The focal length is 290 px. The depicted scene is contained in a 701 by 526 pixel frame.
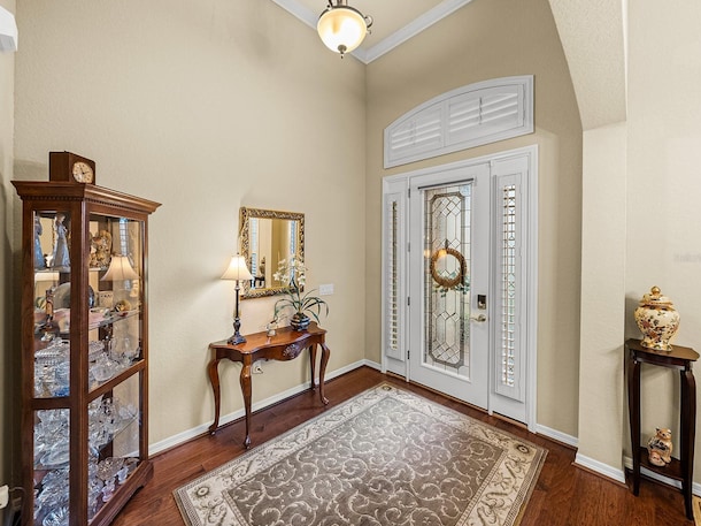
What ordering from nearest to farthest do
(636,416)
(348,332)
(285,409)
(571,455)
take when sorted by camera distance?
(636,416) → (571,455) → (285,409) → (348,332)

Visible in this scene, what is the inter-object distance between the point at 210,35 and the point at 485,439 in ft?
13.2

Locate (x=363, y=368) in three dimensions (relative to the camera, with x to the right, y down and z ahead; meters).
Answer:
(0.17, 1.37, 3.84)

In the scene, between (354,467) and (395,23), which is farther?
(395,23)

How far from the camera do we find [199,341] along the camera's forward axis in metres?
2.44

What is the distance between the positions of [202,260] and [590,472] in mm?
3282

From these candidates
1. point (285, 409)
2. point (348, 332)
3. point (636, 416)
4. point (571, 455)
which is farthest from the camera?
point (348, 332)

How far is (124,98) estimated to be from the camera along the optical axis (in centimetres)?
203

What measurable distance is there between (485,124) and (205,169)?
2553mm

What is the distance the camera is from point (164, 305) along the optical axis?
2.25m

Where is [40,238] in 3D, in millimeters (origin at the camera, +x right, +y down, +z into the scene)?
(-1524, -121, 1437)

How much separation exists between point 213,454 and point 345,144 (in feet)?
11.0

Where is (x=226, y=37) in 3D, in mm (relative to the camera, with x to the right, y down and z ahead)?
(-1081, -1976, 2529)

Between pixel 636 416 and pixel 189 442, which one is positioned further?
pixel 189 442

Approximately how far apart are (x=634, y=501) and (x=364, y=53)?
4788 millimetres

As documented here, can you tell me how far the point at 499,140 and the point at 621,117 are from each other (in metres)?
0.85

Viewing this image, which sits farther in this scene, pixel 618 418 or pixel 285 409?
pixel 285 409

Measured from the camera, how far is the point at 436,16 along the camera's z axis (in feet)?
9.96

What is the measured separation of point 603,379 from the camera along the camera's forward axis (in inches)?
81.7

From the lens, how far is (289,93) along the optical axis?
9.83ft

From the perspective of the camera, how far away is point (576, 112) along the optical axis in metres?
2.25

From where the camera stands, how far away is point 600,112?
77.5 inches

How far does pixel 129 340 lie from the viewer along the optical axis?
190 cm
